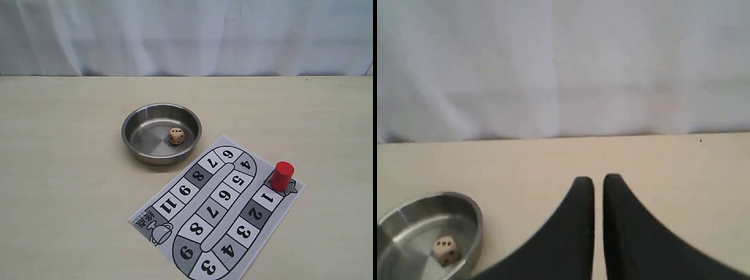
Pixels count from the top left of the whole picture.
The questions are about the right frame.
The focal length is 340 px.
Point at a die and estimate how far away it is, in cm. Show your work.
Pixel: (445, 249)
Edges: (437, 240), (453, 262)
Size in pixels = √((453 - 437)² + (262 - 240)²) = 27 px
True size ≈ 3.9 cm
Depth = focal length · true size / size in pixels = 340 · 3.9 / 27 = 49.1 cm
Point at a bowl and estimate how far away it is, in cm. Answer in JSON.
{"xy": [469, 208], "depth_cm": 53.7}
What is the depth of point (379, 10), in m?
0.567
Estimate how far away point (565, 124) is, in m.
0.694
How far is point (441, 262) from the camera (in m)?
0.484
